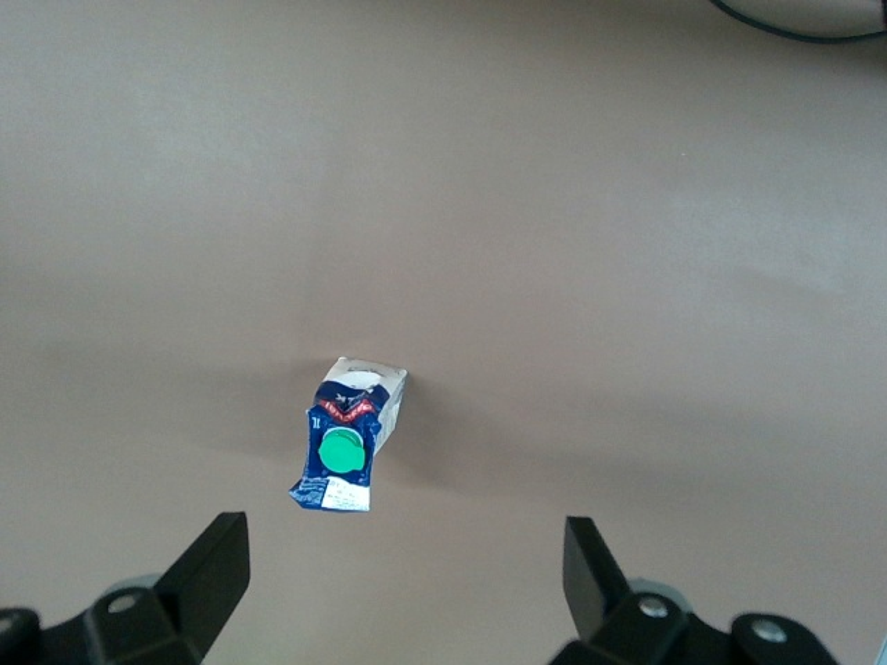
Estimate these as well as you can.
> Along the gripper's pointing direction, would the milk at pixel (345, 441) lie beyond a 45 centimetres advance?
No
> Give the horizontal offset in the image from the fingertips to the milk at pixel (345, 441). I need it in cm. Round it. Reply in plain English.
My estimate is 6 centimetres to the left.
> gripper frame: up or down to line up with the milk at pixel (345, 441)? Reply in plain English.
Go down.
